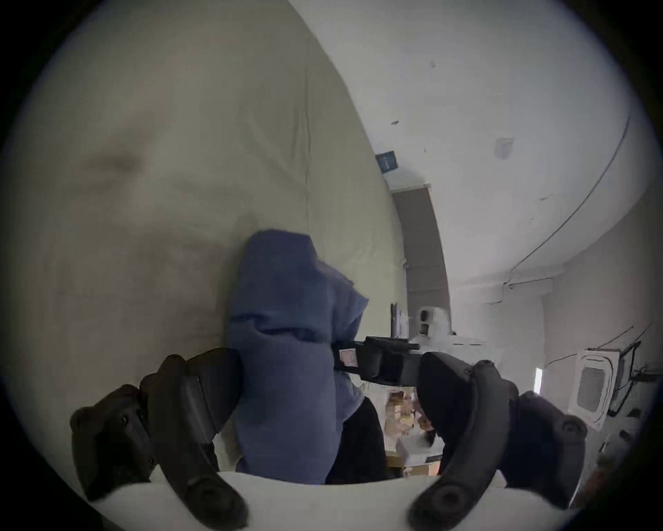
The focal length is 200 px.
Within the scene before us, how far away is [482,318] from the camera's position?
15.448 feet

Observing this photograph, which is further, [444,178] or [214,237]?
[444,178]

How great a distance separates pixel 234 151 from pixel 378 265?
0.525 meters

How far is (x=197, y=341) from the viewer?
9.0 centimetres

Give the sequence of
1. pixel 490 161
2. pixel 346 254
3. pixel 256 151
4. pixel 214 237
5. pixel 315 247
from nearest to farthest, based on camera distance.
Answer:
pixel 214 237 < pixel 256 151 < pixel 315 247 < pixel 346 254 < pixel 490 161

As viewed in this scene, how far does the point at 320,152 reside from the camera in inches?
10.79

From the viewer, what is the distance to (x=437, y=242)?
1.185 meters

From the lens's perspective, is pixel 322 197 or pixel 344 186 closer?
pixel 322 197

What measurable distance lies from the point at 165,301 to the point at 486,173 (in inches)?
73.69

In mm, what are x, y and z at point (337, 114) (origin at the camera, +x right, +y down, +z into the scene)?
(14, -383, 400)

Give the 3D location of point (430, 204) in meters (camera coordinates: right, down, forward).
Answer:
(0.728, -0.458, 1.286)

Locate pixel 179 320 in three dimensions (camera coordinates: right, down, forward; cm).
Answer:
(-8.1, 2.9, 8.2)

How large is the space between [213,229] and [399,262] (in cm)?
103.9

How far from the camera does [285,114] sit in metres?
0.189

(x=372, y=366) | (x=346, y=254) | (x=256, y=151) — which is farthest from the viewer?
(x=346, y=254)

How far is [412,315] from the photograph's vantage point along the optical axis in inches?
43.27

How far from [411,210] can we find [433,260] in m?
0.413

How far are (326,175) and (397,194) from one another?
1299 mm

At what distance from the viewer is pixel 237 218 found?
12.8 cm

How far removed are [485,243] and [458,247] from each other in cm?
43.8

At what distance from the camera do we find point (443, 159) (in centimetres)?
112.5

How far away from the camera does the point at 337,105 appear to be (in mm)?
427

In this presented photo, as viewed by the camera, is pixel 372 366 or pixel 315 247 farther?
pixel 315 247
